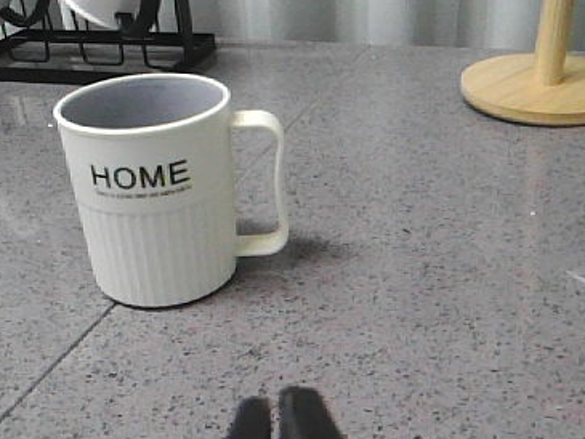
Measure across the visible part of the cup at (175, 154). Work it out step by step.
Real size ≈ 11.4 cm
Edge pixels: (155, 74), (211, 291)
Apparent size = sqrt((211 - 155)^2 + (291 - 74)^2) = 224 px
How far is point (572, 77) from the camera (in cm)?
61.3
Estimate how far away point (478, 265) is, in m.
0.41
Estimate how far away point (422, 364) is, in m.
0.34
